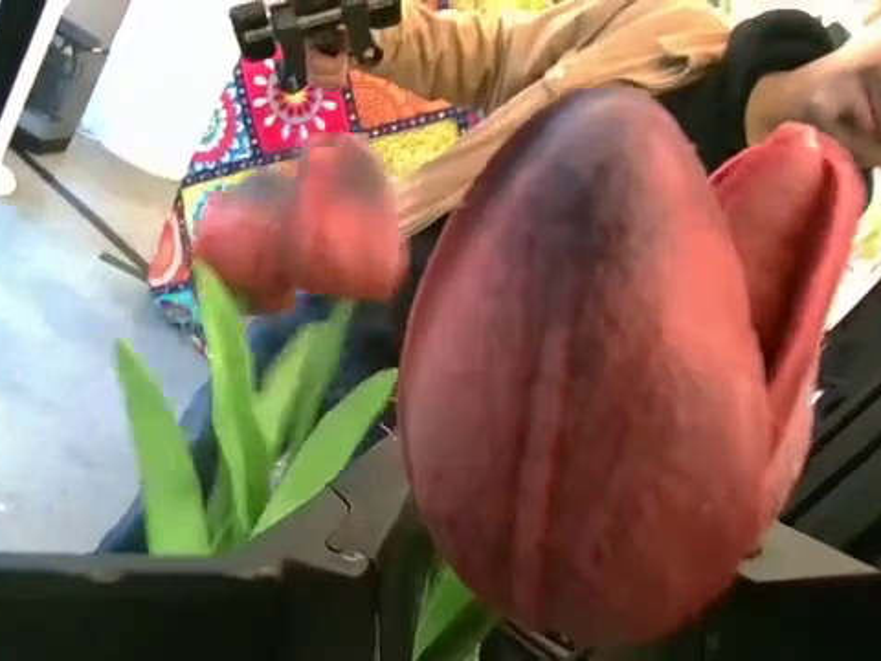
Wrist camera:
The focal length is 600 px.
**To reach the red tulip at pixel column 613, row 342 from the image centre, should the gripper move away from or towards the image's left edge?**
Away from.

**In image pixel coordinates, with x growing rightward, does the red tulip at pixel column 613, row 342 have a smaller x value than the green leaf at pixel column 320, row 461?**
No.

**If the gripper's shell got scuffed by the green leaf at pixel column 320, row 461, which side, left or right in the camera's view, would the scuff least likely be on?**
Right.

**Pulled directly away from the camera, would the green leaf at pixel column 320, row 461 lead the way ahead of the red tulip at pixel column 613, row 342?**
Yes.

**Suppose a lens blur is added that grows stronger with distance from the camera. Which of the red tulip at pixel column 613, row 342 or the green leaf at pixel column 320, row 461 would be less blurred?**
The red tulip.

